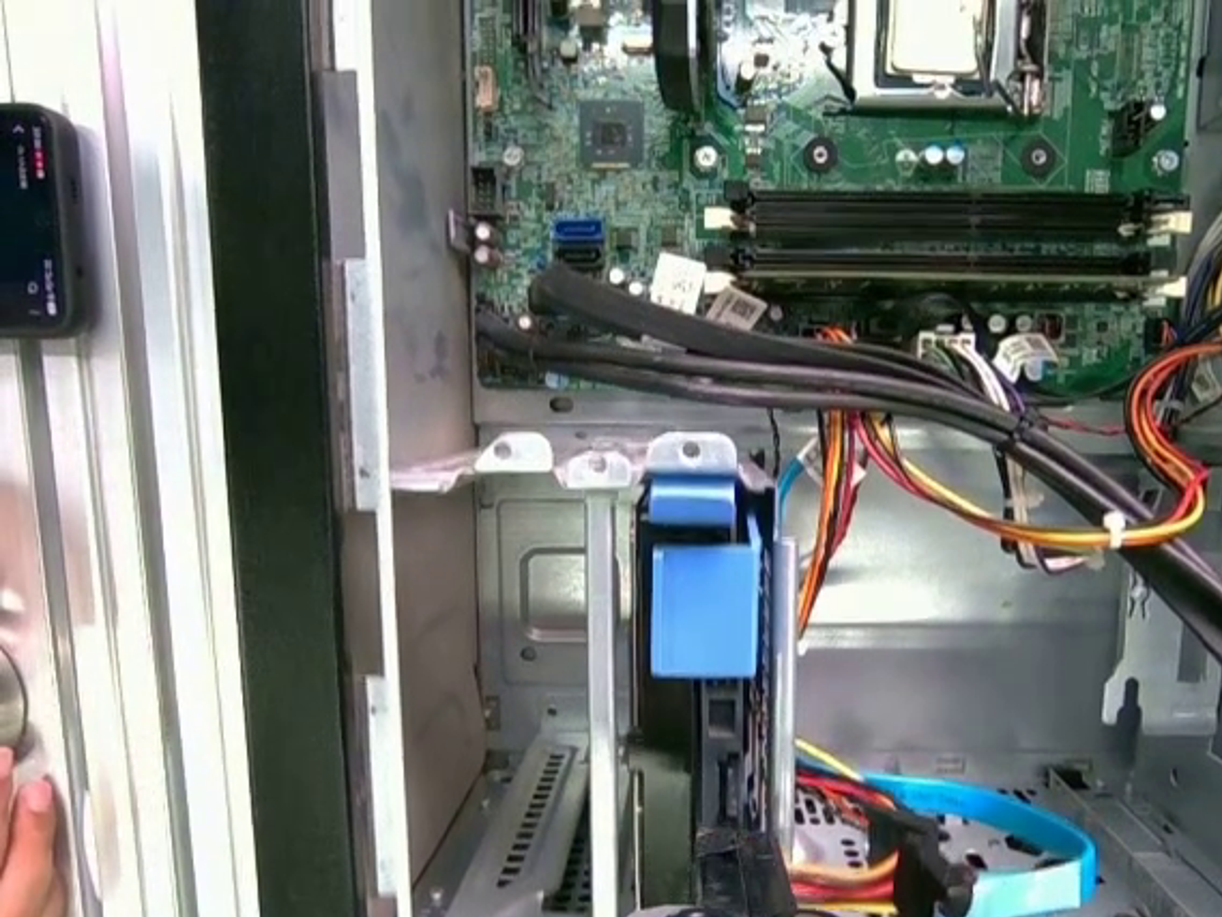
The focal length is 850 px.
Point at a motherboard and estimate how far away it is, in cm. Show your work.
Pixel: (885, 170)
Opposite edges: (469, 197), (1184, 197)
Size in pixels = 1184 - 469 = 715 px
True size ≈ 24.0 cm
Distance = focal length * true size / size in pixels = 850 * 24.0 / 715 = 28.5 cm
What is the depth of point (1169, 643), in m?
0.27
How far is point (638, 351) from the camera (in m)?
0.23
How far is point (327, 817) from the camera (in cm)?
15.7
